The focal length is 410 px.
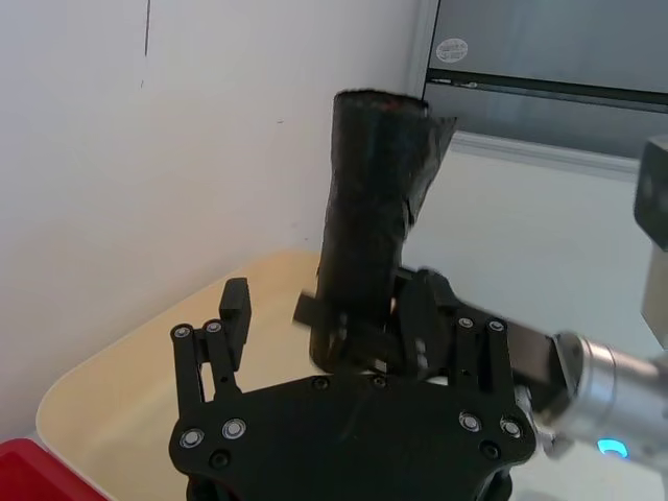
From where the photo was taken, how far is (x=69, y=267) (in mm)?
355

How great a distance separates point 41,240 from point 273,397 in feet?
1.035

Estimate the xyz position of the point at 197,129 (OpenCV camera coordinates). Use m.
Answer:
(-0.146, -0.134, 0.438)

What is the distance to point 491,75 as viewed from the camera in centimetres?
74.8

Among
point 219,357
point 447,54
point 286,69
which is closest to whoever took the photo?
point 219,357

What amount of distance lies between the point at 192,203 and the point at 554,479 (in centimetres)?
45.3

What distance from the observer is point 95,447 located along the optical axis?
0.336 metres

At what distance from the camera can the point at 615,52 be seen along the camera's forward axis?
657 mm

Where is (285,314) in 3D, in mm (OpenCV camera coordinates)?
(-65, 78, 543)

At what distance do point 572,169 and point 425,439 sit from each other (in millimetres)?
601

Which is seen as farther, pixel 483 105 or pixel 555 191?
pixel 483 105

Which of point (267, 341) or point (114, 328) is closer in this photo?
point (114, 328)

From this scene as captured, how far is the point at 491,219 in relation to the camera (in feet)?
2.170

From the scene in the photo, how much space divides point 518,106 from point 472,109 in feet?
0.267

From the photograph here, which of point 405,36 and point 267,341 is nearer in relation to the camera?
point 267,341

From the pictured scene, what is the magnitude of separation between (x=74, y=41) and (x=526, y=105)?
0.702 metres

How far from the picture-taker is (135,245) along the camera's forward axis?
409 mm

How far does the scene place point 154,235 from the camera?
1.404ft

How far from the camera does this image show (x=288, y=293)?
1.852 ft

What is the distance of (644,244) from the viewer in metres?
0.572

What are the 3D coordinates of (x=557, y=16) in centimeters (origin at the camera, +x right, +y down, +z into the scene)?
(37.0, -39.6, 67.5)

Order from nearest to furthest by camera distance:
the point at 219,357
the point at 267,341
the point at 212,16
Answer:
the point at 219,357 < the point at 212,16 < the point at 267,341

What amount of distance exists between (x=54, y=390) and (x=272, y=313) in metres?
0.272
